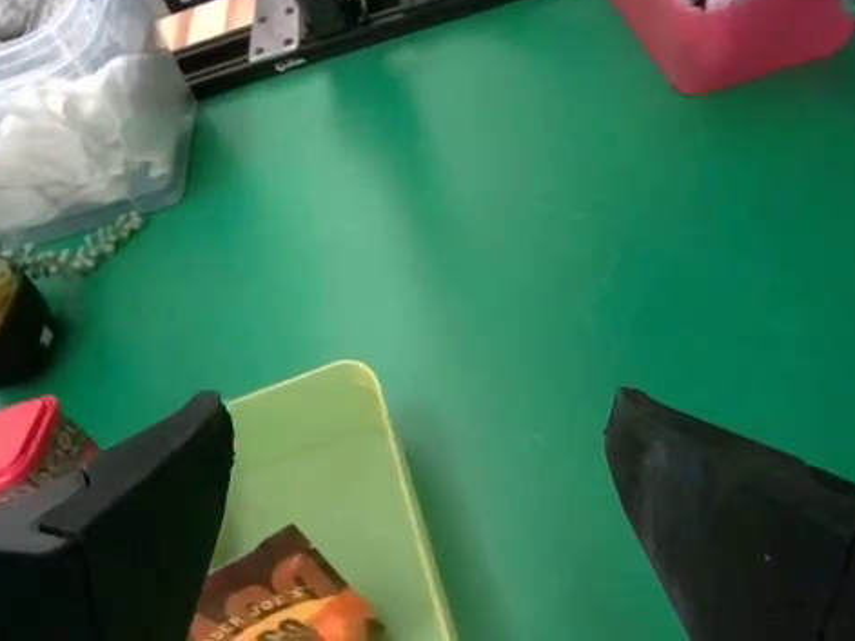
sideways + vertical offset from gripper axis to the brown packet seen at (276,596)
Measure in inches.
left by 1.6, then down by 4.2
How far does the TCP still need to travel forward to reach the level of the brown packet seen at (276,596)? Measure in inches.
2.6
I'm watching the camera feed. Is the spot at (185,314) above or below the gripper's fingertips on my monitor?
above
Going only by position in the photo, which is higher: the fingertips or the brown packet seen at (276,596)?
the fingertips
